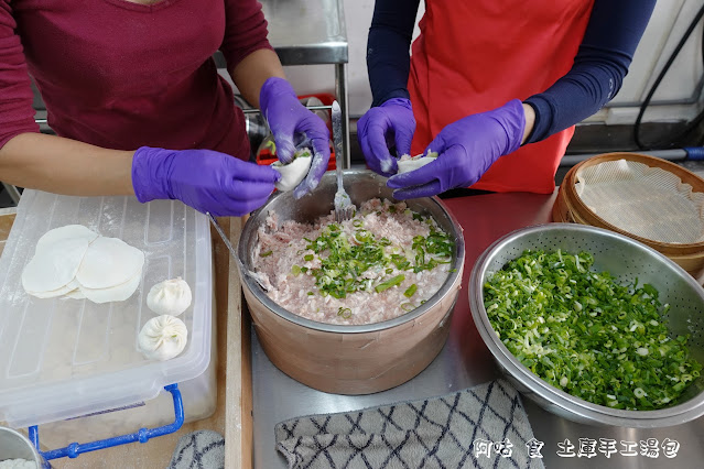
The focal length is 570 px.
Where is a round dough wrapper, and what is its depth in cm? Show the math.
Location: (54, 264)
Opposite edges: (24, 288), (88, 238)
Span in pixels = √((88 - 24)² + (288 - 238)²) = 81 px
True span ≈ 9.8 cm
Distance = focal length · true span / span in pixels = 570 · 9.8 / 81 = 69.0 cm
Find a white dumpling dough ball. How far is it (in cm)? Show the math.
Location: (163, 337)
Opposite edges: (140, 348), (185, 326)
Span in pixels = √((185 - 140)² + (348 - 326)²) = 50 px
True span ≈ 5.4 cm
Distance = focal length · true span / span in pixels = 570 · 5.4 / 50 = 61.6 cm
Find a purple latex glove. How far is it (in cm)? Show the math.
Location: (202, 180)
Opposite edges: (132, 170), (272, 191)
Span in pixels = √((272 - 132)² + (191 - 170)²) = 142 px
True span ≈ 18.1 cm
Distance = focal length · true span / span in pixels = 570 · 18.1 / 142 = 72.7 cm
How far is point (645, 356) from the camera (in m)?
0.71
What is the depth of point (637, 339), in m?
0.73
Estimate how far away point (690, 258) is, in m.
0.82
